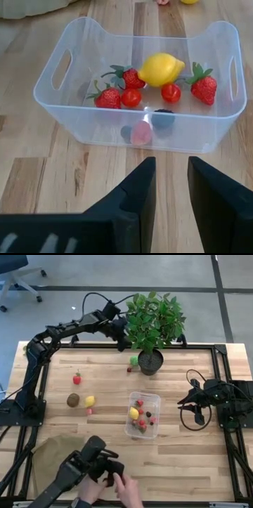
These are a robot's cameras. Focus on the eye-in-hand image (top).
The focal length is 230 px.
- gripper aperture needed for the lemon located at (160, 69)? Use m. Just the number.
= 0.045
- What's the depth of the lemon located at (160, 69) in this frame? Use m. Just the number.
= 0.276
